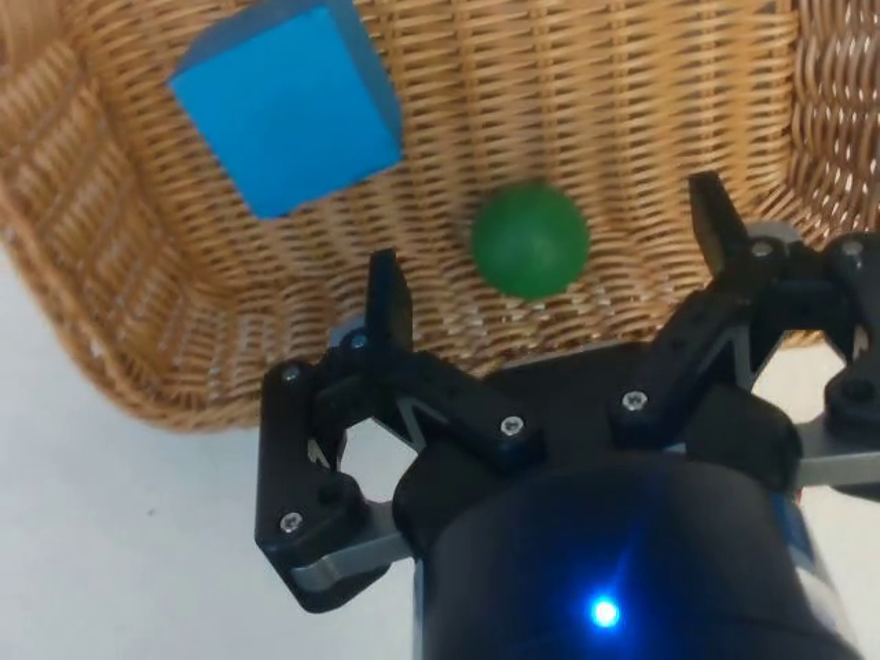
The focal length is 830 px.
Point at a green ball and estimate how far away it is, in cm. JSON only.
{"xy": [530, 237], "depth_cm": 29.6}
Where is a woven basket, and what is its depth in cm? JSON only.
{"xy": [172, 294], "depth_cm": 32.8}
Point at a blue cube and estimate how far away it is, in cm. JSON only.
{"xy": [285, 88], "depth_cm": 23.5}
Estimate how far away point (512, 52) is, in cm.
28.5
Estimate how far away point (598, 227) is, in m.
0.33
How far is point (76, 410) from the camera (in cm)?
40.5
